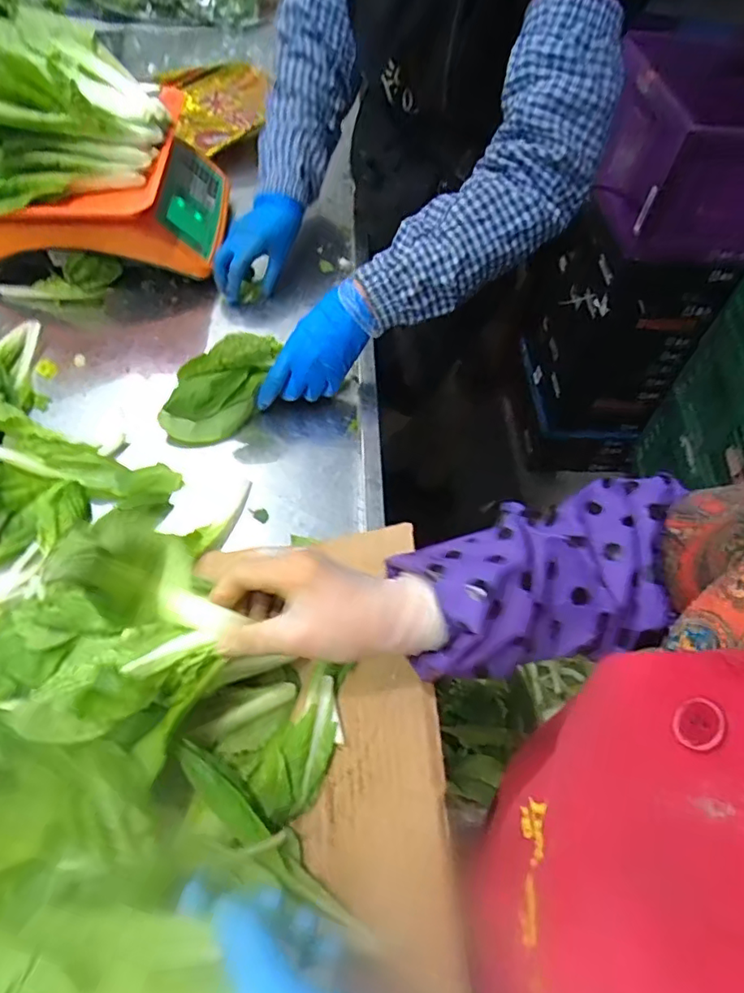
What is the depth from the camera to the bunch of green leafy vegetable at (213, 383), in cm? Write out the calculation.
Edge pixels: (244, 332), (191, 447)
Actual size parallel to the image plane ~ 13.2 cm
Size in the image = sqrt((244 - 191)**2 + (447 - 332)**2) = 127 px
Focal length ~ 570 px
Depth = focal length * actual size / size in the image = 570 * 13.2 / 127 = 59.2 cm
